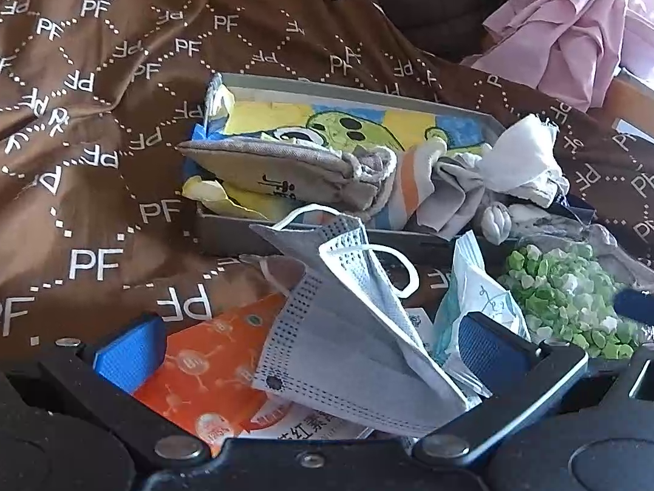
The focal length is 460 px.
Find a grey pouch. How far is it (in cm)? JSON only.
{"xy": [353, 184], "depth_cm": 31.5}
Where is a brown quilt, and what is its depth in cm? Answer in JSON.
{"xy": [8, 107], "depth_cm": 30.9}
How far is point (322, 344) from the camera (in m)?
0.164
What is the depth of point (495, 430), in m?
0.064
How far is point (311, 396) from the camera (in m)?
0.148
